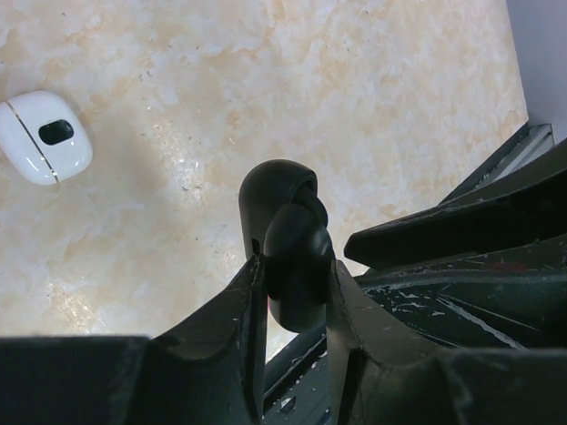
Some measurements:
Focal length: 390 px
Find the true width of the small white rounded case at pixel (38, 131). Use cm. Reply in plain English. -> Probably around 4.4 centimetres.
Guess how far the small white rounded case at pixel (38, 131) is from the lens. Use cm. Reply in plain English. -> It's 22.9 centimetres away.
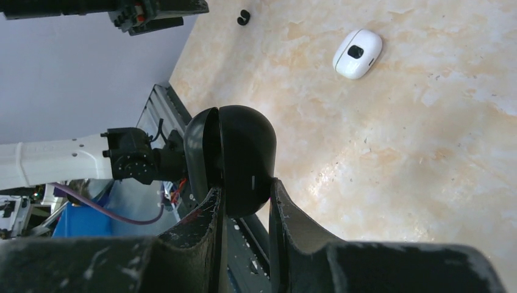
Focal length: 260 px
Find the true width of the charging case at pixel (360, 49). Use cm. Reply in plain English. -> Probably around 4.2 centimetres.
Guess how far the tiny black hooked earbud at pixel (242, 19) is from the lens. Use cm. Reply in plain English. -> It's 47.5 centimetres away.
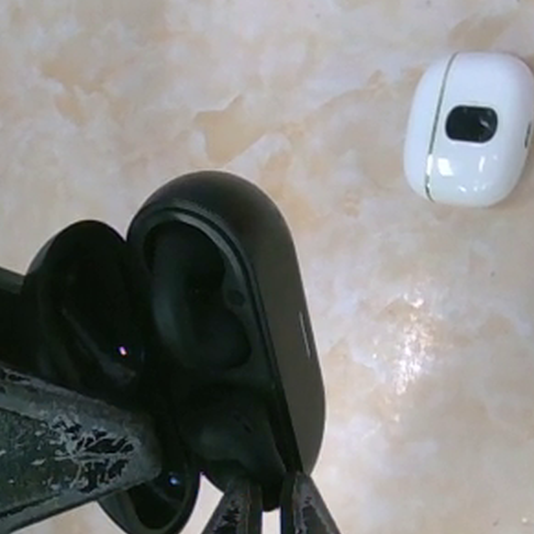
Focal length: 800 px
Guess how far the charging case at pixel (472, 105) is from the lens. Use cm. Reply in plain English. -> It's 27.4 centimetres away.
